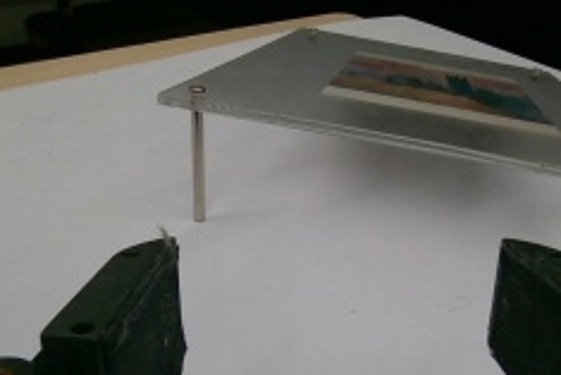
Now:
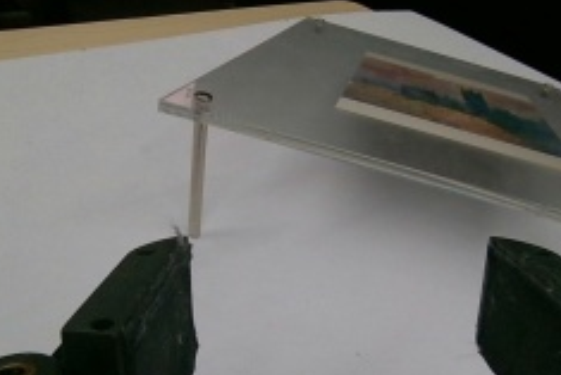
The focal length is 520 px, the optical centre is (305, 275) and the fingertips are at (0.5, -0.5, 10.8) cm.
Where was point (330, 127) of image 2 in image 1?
[318, 108]
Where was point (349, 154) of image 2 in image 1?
[337, 127]
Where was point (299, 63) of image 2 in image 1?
[291, 62]
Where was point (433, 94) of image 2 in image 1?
[418, 80]
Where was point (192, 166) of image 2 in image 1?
[193, 155]
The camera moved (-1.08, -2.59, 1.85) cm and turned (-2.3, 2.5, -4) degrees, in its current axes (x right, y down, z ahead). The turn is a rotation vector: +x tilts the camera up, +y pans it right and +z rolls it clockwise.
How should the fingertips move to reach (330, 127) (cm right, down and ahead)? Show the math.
Match in image 1: (318, 108)
Lens distortion: small
Without the rotation = (318, 108) rotated by (2.3, -2.5, 4) degrees = (308, 85)
Parallax in y = 85 - 127 = -42 px
Pixels from centre = 85 - 275 = -190 px
Depth = (focal length * move down - pixels from centre * move ahead) / parallax = (520 * (-2.59) - (-190) * 1.85) / (-42) = (-1346.8 - (-351.5)) / (-42) = -995.3 / (-42) = 23.7 cm
Right of the camera = (x - centre x) * depth / focal length = (330 - 305) * 23.7 / 520 = 1.1 cm
Down from the camera = (y - centre y) * depth / focal length = (127 - 275) * 23.7 / 520 = -6.7 cm
From the fingertips = (right, down, depth) - fingertips = (1.1, -6.7, 23.7) - (0.5, -0.5, 10.8) = (0.6, -6.2, 12.9) cm
Between the fingers? no
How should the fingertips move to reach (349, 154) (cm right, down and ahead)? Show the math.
Match in image 1: (337, 127)
Lens distortion: small
Without the rotation = (337, 127) rotated by (2.3, -2.5, 4) degrees = (326, 106)
Parallax in y = 106 - 154 = -48 px
Pixels from centre = 106 - 275 = -169 px
Depth = (focal length * move down - pixels from centre * move ahead) / parallax = (520 * (-2.59) - (-169) * 1.85) / (-48) = (-1346.8 - (-312.65)) / (-48) = -1034.15 / (-48) = 21.5 cm
Right of the camera = (x - centre x) * depth / focal length = (349 - 305) * 21.5 / 520 = 1.8 cm
Down from the camera = (y - centre y) * depth / focal length = (154 - 275) * 21.5 / 520 = -5.0 cm
From the fingertips = (right, down, depth) - fingertips = (1.8, -5.0, 21.5) - (0.5, -0.5, 10.8) = (1.3, -4.5, 10.7) cm
Between the fingers? no
